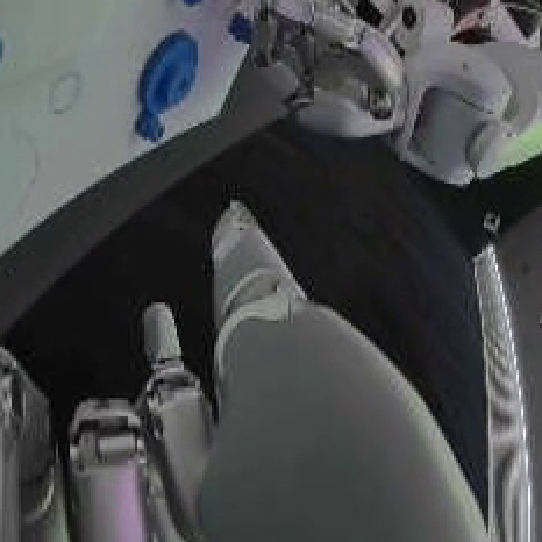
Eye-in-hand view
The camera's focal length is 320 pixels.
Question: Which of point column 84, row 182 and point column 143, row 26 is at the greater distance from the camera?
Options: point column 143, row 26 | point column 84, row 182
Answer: point column 84, row 182

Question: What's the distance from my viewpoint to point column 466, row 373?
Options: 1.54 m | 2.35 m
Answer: 1.54 m

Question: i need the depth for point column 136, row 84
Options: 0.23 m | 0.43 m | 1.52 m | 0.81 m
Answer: 0.23 m

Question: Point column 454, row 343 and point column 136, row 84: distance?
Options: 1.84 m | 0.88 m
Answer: 1.84 m

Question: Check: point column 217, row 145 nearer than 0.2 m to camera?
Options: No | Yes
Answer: No

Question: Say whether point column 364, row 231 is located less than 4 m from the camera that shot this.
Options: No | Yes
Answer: Yes

